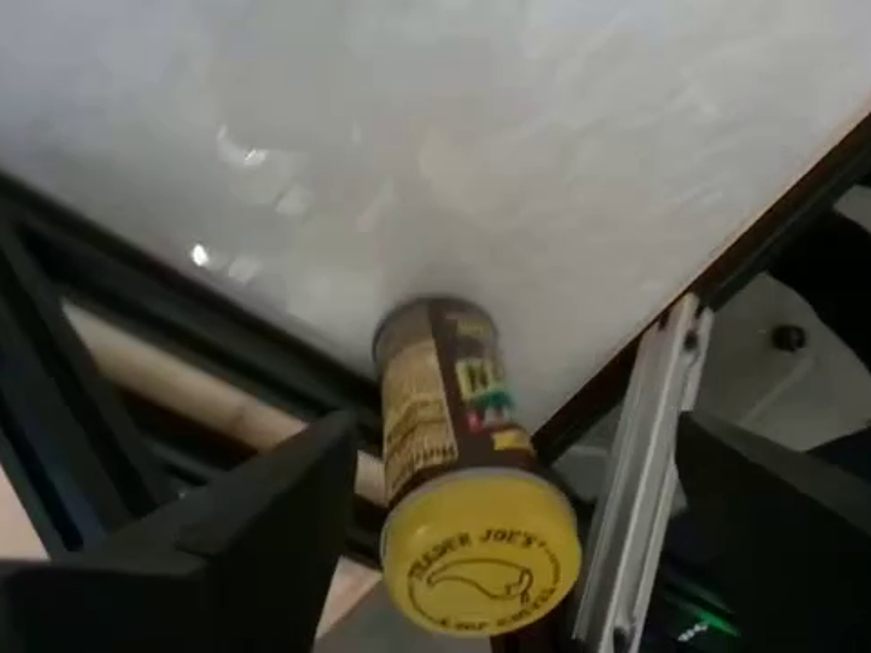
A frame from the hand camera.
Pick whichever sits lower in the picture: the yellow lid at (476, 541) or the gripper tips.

the yellow lid at (476, 541)

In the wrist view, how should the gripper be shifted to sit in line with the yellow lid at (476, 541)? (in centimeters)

0.8 centimetres to the left, 3.8 centimetres down

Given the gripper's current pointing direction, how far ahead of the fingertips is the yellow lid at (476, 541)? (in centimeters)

roughly 1.7 centimetres

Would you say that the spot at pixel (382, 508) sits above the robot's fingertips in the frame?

no

